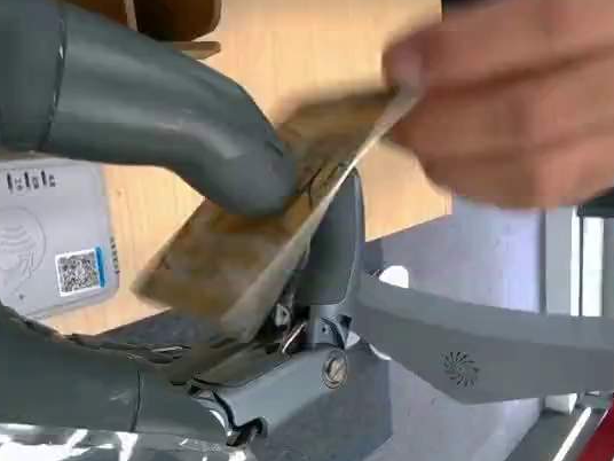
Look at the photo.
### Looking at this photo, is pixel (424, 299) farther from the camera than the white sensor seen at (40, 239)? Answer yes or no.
Yes

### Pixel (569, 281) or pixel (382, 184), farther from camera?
pixel (569, 281)

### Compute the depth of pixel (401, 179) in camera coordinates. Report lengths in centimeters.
53.8

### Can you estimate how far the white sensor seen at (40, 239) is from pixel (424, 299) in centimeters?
122.3

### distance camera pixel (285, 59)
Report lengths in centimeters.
39.9

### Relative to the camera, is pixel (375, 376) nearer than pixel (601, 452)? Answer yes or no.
No

